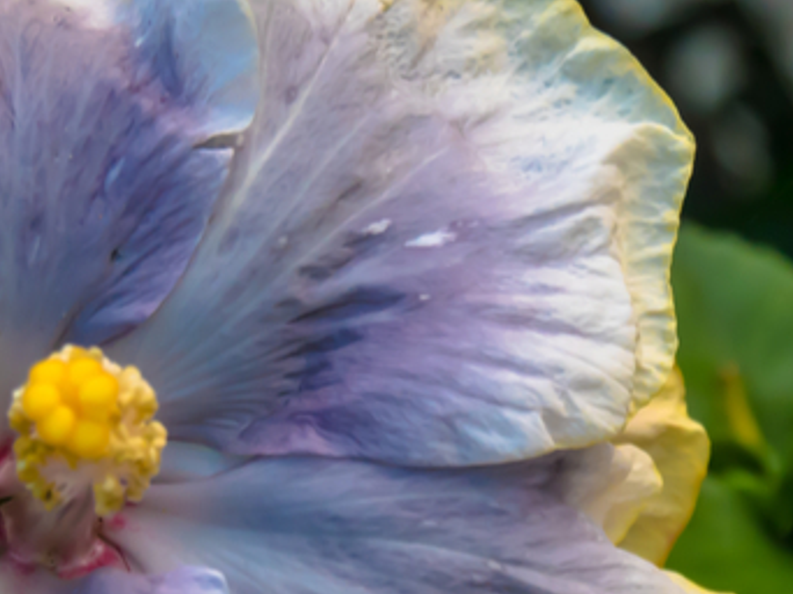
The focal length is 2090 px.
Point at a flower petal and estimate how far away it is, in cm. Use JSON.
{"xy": [423, 214], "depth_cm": 20.8}
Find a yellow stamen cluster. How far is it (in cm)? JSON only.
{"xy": [86, 430], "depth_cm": 20.0}
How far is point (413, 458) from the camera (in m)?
0.205
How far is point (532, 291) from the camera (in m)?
0.204
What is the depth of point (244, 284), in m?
0.213
